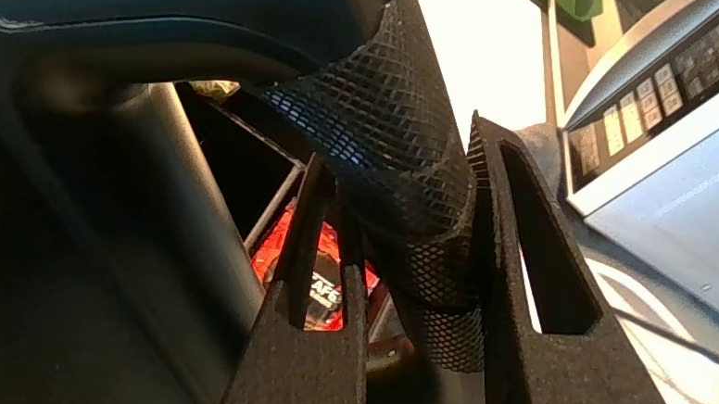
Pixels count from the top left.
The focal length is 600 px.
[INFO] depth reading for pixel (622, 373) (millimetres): 75
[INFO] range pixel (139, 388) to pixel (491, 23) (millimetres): 723
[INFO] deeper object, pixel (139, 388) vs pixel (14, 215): pixel (139, 388)
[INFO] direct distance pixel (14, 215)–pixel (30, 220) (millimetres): 2
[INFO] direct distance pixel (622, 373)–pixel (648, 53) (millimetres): 550
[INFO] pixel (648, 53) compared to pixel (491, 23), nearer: pixel (648, 53)
